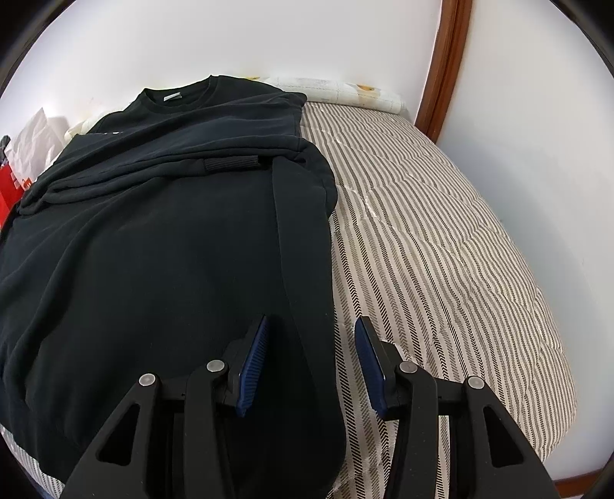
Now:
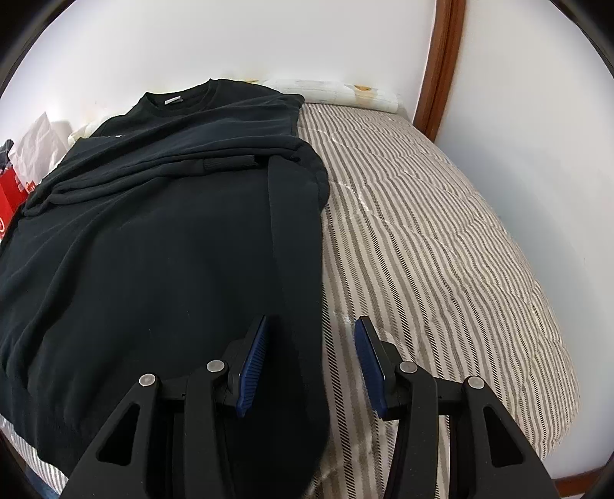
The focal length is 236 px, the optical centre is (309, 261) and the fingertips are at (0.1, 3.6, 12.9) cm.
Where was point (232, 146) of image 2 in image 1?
[233, 145]
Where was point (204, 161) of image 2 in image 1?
[205, 161]
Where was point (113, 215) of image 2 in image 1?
[110, 216]
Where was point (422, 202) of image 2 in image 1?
[428, 207]
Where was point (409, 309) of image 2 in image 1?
[418, 320]
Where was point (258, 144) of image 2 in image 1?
[260, 144]
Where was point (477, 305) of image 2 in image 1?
[482, 313]
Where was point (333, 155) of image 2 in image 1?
[337, 157]
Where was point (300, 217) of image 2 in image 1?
[306, 223]
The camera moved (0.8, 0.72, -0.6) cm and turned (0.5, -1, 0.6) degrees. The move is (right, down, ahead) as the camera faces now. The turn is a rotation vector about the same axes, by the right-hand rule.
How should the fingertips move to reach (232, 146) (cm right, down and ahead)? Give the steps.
In image 1: (233, 145)
Lens distortion: too large to triangulate
Estimated depth ≈ 20.6 cm
Right of the camera ≈ -7.7 cm
Down from the camera ≈ -11.5 cm
From the fingertips = (right, down, depth) - fingertips = (-7.7, -11.5, 20.6) - (0.1, 3.6, 12.9) = (-7.8, -15.1, 7.7) cm
Between the fingers? no
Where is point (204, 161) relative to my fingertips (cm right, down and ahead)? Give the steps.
In image 1: (205, 161)
Lens distortion: too large to triangulate
Estimated depth ≈ 20.5 cm
Right of the camera ≈ -10.5 cm
Down from the camera ≈ -10.1 cm
From the fingertips = (right, down, depth) - fingertips = (-10.5, -10.1, 20.5) - (0.1, 3.6, 12.9) = (-10.6, -13.7, 7.6) cm
Between the fingers? no
